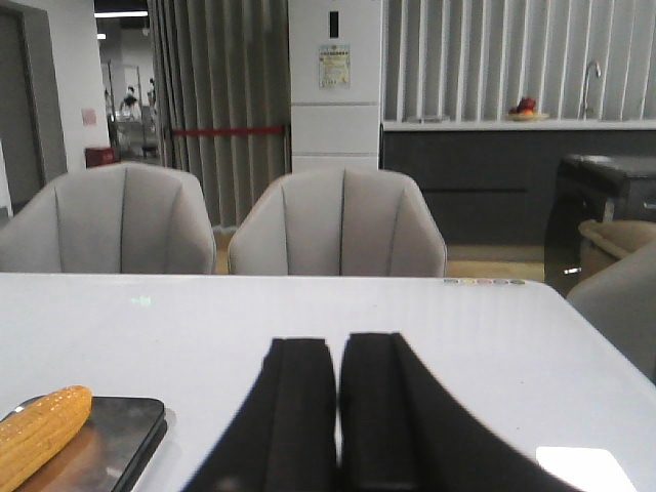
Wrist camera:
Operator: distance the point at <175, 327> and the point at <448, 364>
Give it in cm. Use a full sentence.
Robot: Measured point to point, the point at <175, 327> and the point at <448, 364> are 37.6 cm apart.
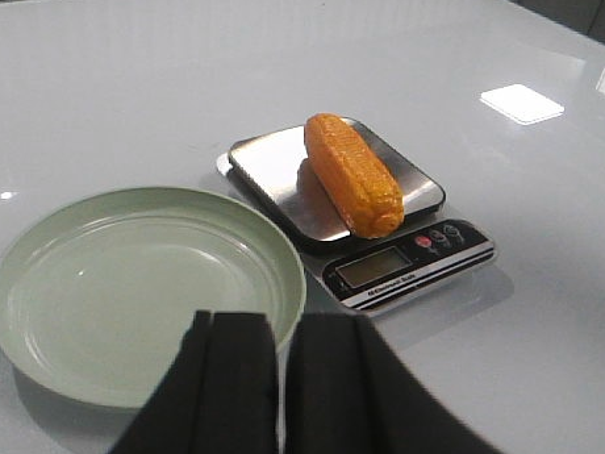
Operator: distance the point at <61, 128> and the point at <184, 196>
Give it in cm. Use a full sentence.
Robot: Measured point to point, the point at <61, 128> and the point at <184, 196> are 18.1 cm apart.
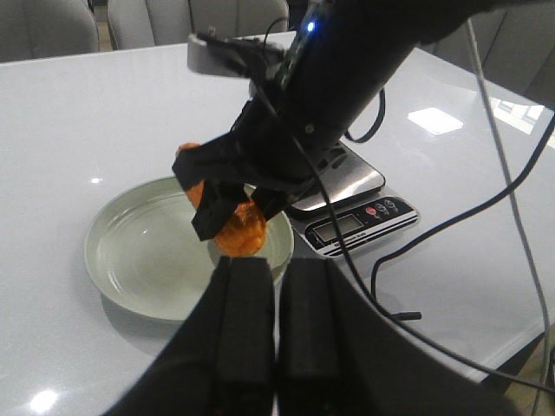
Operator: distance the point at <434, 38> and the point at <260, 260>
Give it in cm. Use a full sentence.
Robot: Measured point to point, the point at <434, 38> and the point at <260, 260> are 18.4 cm apart.
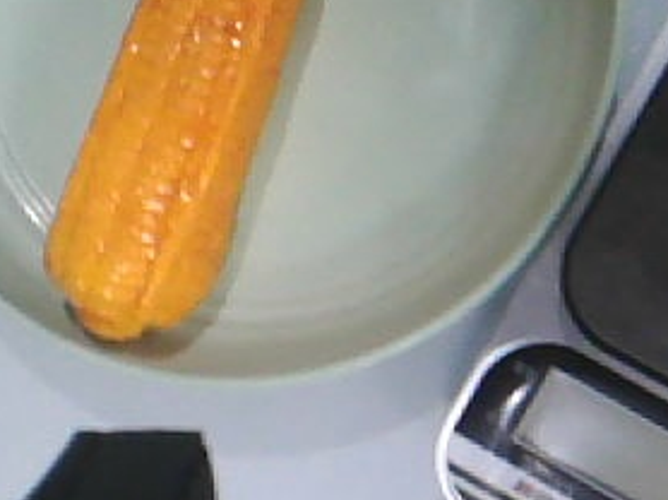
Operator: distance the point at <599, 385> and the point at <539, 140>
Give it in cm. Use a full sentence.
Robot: Measured point to point, the point at <599, 385> and the point at <539, 140> are 6.4 cm apart.
